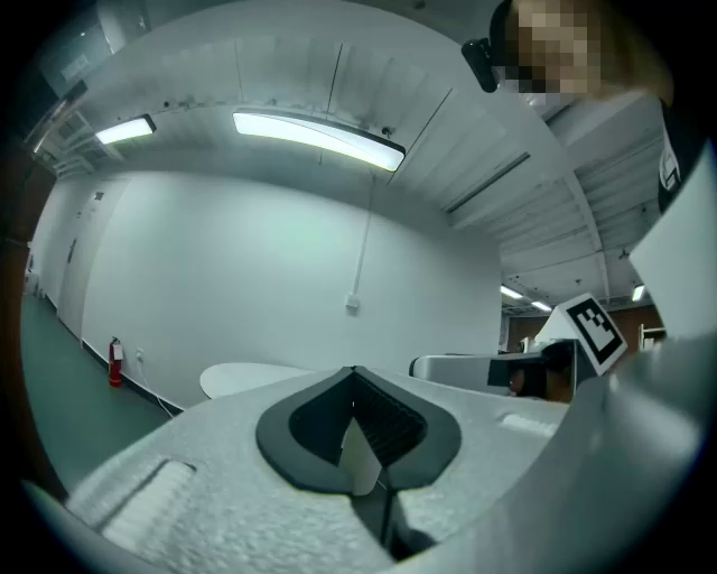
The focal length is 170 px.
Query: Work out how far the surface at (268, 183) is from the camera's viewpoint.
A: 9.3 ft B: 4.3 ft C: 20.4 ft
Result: B
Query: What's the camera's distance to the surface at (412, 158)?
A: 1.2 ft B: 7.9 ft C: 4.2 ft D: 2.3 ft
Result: C
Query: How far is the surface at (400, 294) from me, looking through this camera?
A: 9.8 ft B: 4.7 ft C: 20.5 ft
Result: B
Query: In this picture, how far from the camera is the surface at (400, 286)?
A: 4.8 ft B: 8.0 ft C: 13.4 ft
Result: A
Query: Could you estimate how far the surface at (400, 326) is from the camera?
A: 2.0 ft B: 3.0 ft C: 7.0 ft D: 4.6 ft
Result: D
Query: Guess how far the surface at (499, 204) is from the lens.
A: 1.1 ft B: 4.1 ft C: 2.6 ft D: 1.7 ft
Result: B
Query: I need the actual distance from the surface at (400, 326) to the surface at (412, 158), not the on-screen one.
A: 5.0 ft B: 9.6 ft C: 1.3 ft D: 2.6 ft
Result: A
